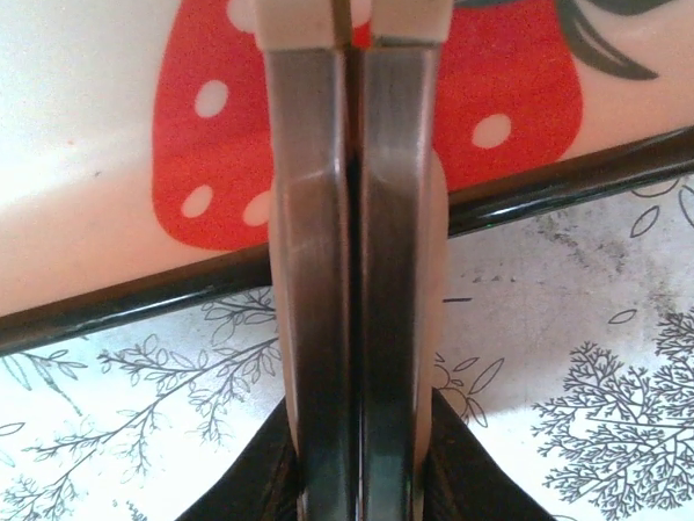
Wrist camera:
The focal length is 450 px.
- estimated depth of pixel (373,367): 6.4 cm
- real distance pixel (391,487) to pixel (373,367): 1.7 cm
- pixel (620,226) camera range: 8.4 cm
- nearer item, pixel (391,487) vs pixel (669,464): pixel (391,487)
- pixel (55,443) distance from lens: 10.1 cm
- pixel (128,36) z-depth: 7.2 cm
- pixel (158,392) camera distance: 9.7 cm
